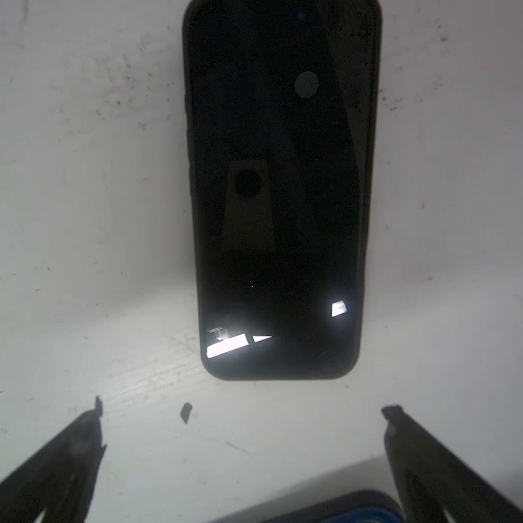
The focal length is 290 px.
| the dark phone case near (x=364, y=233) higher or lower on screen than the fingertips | higher |
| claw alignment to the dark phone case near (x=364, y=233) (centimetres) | right by 5.7, then up by 3.8 |
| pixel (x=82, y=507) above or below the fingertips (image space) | below |
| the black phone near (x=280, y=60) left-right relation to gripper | right |
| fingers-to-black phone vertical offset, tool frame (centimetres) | up by 10.2 |
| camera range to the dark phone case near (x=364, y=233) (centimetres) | 13.4 |
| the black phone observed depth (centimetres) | 11.9 |
